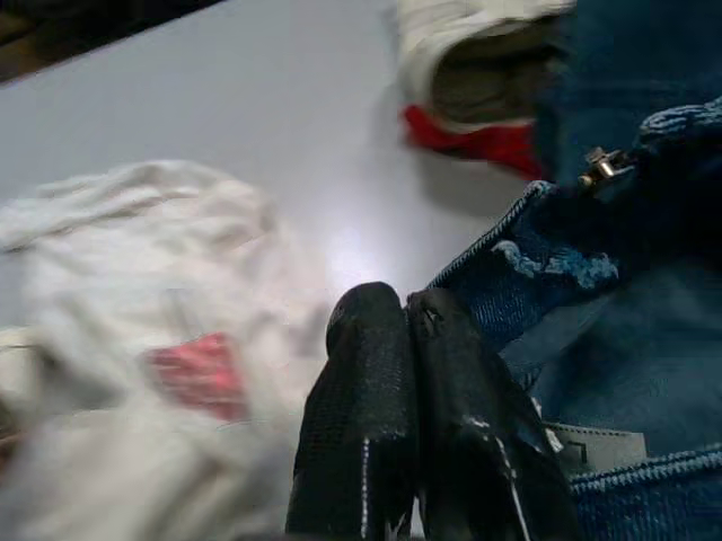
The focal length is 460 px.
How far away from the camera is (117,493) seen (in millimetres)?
158

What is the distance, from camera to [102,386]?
0.204 meters

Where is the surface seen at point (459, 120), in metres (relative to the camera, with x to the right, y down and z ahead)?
(0.084, -0.126, 0.381)

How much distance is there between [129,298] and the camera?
0.766ft

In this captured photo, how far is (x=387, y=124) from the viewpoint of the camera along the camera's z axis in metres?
0.407

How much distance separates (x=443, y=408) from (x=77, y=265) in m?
0.272

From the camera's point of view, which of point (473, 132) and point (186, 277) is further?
point (473, 132)

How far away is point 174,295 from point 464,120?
275 mm

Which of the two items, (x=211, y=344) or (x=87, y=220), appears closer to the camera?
(x=211, y=344)

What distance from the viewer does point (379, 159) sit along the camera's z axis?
14.56 inches

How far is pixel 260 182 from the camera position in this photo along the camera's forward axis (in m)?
0.345

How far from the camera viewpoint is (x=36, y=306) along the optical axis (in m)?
0.253

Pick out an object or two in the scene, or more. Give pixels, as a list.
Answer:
- metal button (602, 166)

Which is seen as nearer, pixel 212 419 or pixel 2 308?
pixel 212 419

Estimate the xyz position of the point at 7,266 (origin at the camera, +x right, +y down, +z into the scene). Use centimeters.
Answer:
(-22.2, -0.2, 28.3)

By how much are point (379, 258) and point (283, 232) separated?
0.065m

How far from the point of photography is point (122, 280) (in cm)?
24.7

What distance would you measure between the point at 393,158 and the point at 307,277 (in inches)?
5.89
